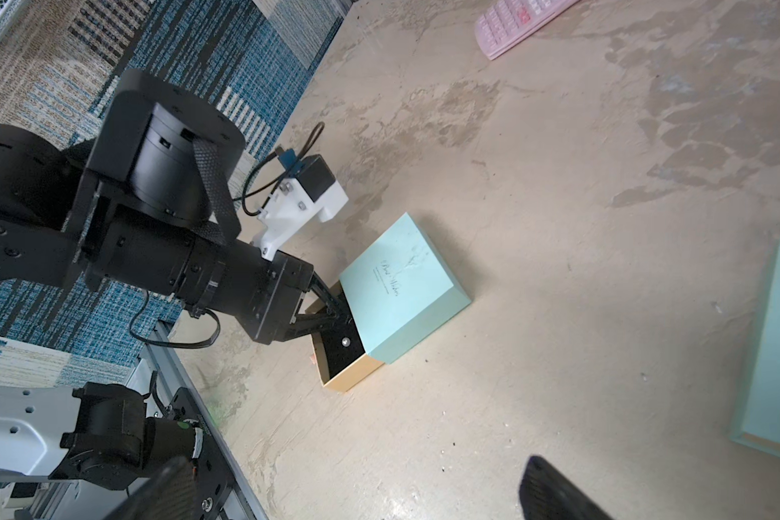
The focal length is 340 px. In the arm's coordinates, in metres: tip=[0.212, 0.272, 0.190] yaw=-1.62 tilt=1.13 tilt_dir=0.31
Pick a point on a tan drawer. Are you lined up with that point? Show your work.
Tan drawer: pixel (351, 378)
Where the gripper would land if lowered straight down: (519, 499)
Offset right in the picture ≈ -0.128 m
Offset up in the picture ≈ 0.094 m
Picture right, in the arm's axes = (cos(yaw), sin(yaw)) = (cos(-1.62), sin(-1.62)) = (-0.049, -0.999)
Picture up, in the arm's axes = (-sin(yaw), cos(yaw)) = (0.999, -0.049)
Move = offset right × picture right + offset up × picture up = -0.128 × (-0.049, -0.999) + 0.094 × (0.999, -0.049) = (0.100, 0.123) m
New position = tip + move = (0.212, 0.272) + (0.100, 0.123) = (0.312, 0.395) m
Distance to move = √(0.100² + 0.123²) = 0.159 m
Lined up (within 0.02 m)? 0.159 ≥ 0.02, so no
